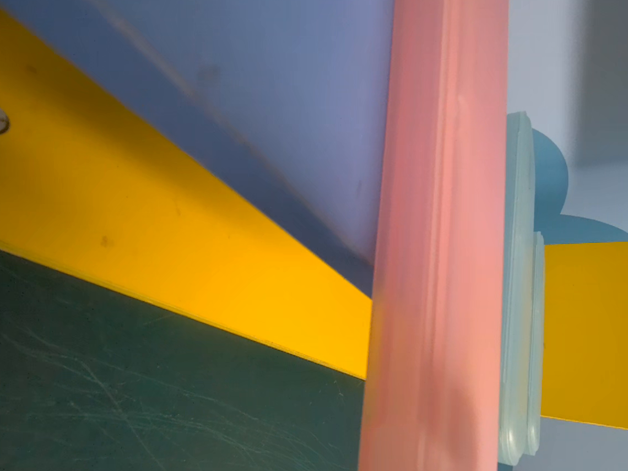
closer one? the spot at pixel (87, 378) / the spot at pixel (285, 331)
spot at pixel (87, 378)
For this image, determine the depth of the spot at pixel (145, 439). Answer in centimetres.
19.3
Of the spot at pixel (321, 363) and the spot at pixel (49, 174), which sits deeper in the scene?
spot at pixel (321, 363)
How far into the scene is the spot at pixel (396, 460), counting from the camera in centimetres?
7.0
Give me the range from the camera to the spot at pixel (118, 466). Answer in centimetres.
18.2
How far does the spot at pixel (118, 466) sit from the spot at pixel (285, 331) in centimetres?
12.0
